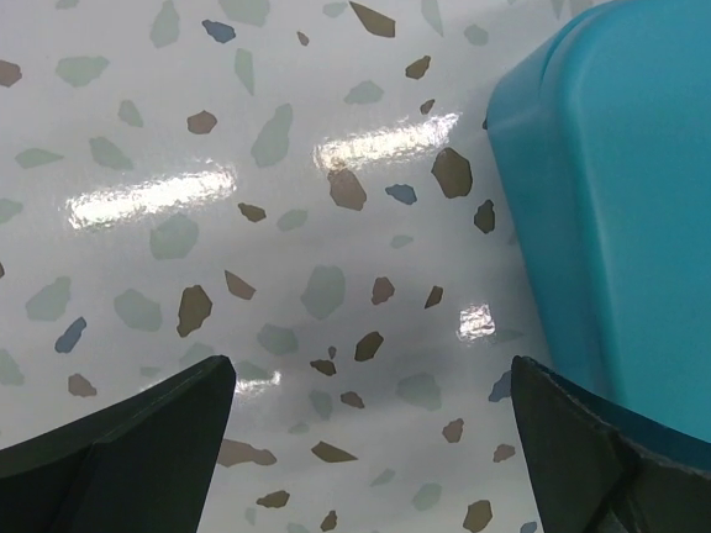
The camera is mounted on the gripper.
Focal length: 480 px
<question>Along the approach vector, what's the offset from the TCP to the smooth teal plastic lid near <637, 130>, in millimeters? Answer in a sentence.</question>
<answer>Moving straight along its axis, the tool tip reaches the level of the smooth teal plastic lid near <637, 130> after 24 millimeters.</answer>
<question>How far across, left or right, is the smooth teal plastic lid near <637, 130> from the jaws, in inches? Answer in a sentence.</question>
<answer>In the left-right direction, the smooth teal plastic lid near <637, 130> is displaced from the claw by 2.6 inches right.</answer>
